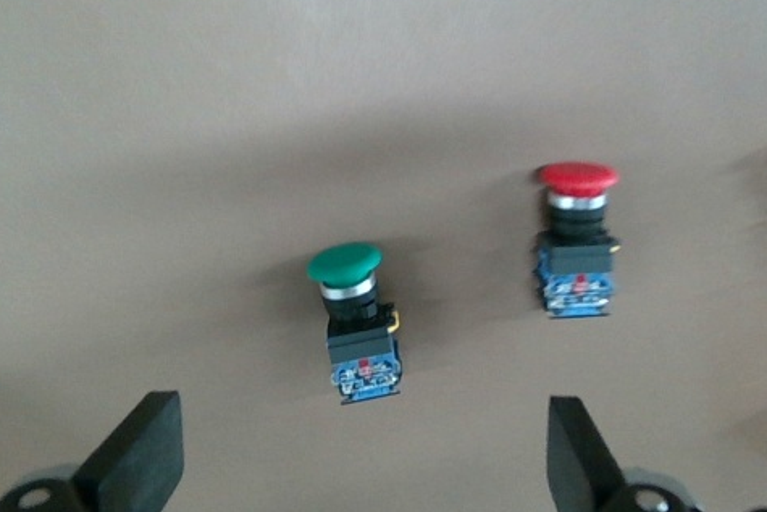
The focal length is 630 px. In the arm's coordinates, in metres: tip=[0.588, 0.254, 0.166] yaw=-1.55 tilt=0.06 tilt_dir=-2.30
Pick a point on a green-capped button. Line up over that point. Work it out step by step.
Green-capped button: pixel (346, 264)
Where the gripper would land: (375, 250)
Error right in the picture ≈ -0.015 m
Error up in the picture ≈ -0.005 m
Picture right, in the arm's axes = (cos(yaw), sin(yaw)) = (cos(-1.55), sin(-1.55)) = (0.021, -1.000)
Picture up, in the arm's axes = (-sin(yaw), cos(yaw)) = (1.000, 0.021)
Move = error right × picture right + error up × picture up = -0.015 × (0.021, -1.000) + (-0.005) × (1.000, 0.021) = (-0.005, 0.015) m
New position = tip + move = (0.588, 0.254) + (-0.005, 0.015) = (0.583, 0.269) m
Length of the move = √((-0.005)² + 0.015²) = 0.016 m
Lined up already (within 0.02 m)? 0.016 < 0.02, so yes
